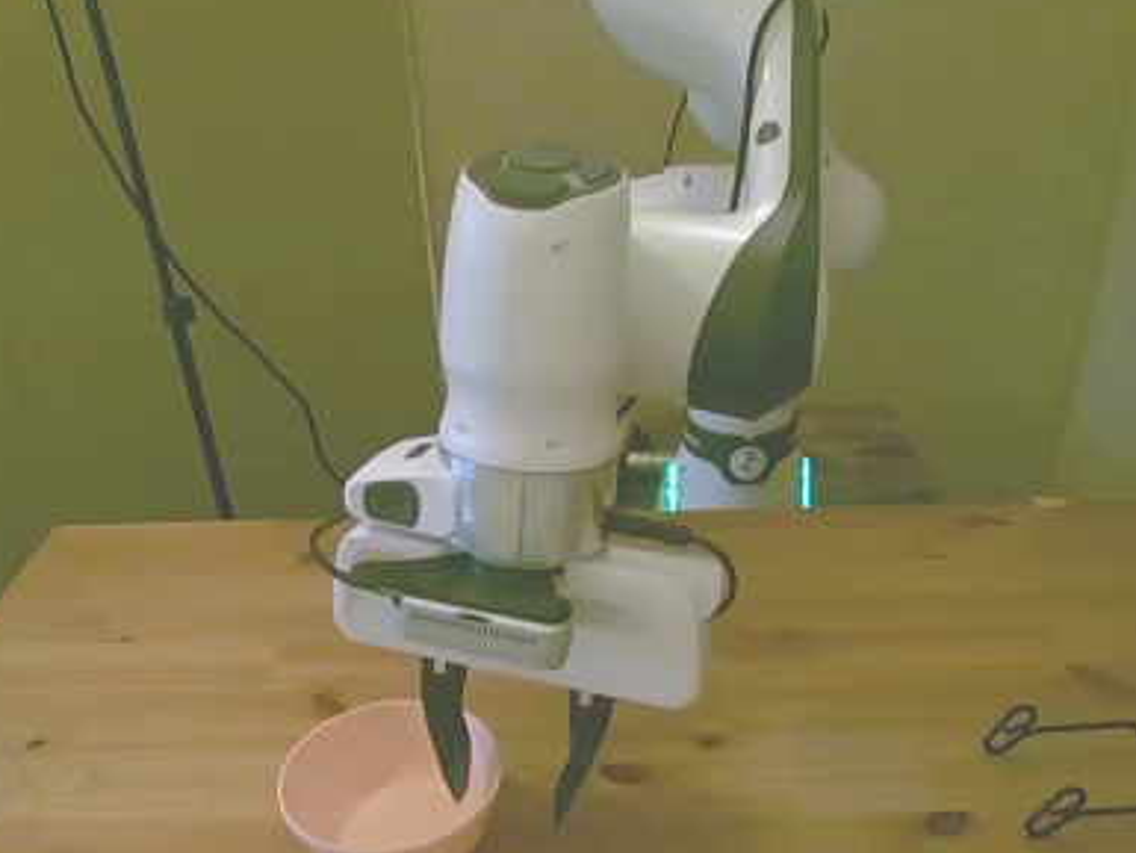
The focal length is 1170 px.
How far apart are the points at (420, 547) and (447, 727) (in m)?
0.118
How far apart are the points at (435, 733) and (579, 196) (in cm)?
30.2
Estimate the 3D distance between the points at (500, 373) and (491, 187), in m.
0.077
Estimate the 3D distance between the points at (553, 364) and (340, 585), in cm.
18.1
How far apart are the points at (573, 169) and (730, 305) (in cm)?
10.2
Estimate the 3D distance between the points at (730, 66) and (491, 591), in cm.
31.7
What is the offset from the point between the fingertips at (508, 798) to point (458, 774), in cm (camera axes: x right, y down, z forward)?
-2.9, -1.3, 0.3
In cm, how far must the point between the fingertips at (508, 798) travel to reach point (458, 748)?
4.1
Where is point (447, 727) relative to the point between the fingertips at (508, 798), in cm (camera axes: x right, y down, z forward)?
-3.3, -4.3, -2.3
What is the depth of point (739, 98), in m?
0.650
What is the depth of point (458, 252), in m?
0.501
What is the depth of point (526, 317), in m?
0.495
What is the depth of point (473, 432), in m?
0.530
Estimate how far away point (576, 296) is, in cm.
49.5
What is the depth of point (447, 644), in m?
0.611
